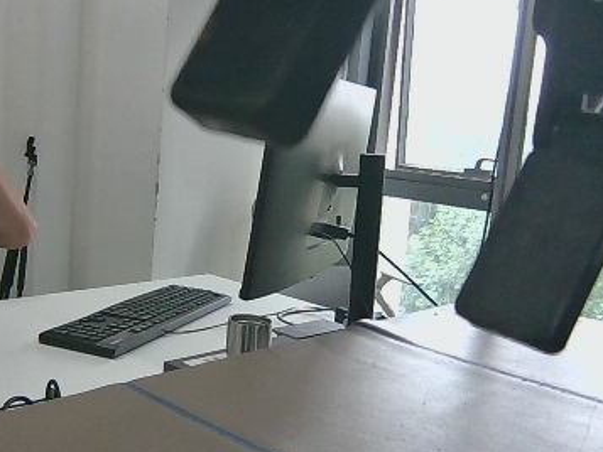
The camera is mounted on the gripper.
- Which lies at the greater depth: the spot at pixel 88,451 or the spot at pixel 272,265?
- As for the spot at pixel 88,451 and the spot at pixel 272,265, the farther away is the spot at pixel 272,265.
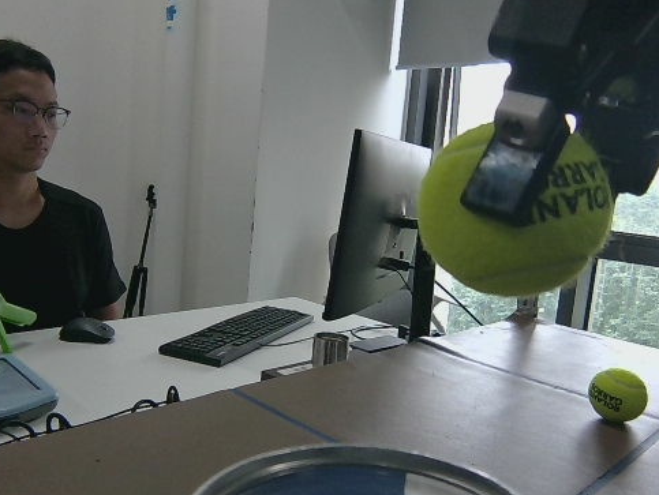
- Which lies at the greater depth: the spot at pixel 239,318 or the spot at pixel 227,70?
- As for the spot at pixel 239,318 and the spot at pixel 227,70, the farther away is the spot at pixel 227,70.
